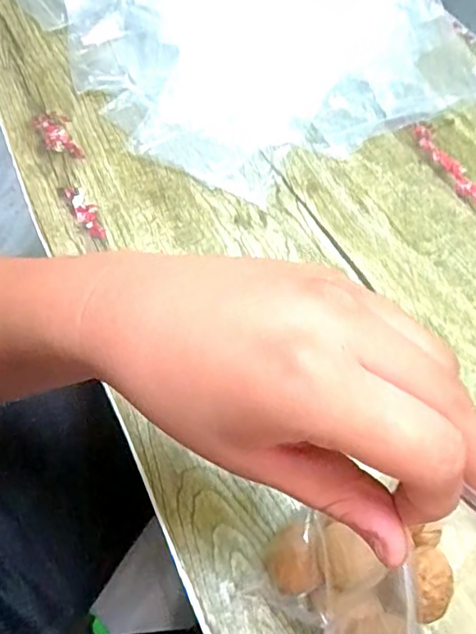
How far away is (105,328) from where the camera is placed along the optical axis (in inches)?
7.32

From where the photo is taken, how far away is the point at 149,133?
1.620 ft

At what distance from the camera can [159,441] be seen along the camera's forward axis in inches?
14.10

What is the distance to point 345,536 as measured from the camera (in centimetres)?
30.2

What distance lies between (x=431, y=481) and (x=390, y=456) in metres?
0.013

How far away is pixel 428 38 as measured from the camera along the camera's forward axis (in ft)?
1.936

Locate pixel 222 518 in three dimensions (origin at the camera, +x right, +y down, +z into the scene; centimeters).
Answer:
(-1.1, 13.0, 33.9)

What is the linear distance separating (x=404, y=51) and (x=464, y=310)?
1.044 ft

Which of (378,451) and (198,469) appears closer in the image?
(378,451)

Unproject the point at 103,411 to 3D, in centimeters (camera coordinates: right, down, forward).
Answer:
(-13.3, 9.3, 50.4)

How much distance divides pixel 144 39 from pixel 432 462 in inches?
22.38

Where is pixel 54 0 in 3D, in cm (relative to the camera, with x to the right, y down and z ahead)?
(-22.3, -38.4, 60.4)

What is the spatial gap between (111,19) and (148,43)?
0.054m

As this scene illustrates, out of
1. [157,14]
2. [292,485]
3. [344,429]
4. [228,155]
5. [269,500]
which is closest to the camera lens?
[344,429]

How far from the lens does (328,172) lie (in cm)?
50.1

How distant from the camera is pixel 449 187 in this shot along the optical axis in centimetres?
50.6

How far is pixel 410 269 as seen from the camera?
1.493ft

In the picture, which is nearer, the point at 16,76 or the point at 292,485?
the point at 292,485

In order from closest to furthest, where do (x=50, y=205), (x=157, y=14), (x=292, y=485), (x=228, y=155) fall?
(x=292, y=485) < (x=50, y=205) < (x=228, y=155) < (x=157, y=14)

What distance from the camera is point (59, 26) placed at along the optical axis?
569 mm

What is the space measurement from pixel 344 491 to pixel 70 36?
582 mm

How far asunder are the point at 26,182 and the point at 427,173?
38.1 cm

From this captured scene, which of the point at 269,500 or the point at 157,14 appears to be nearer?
the point at 269,500
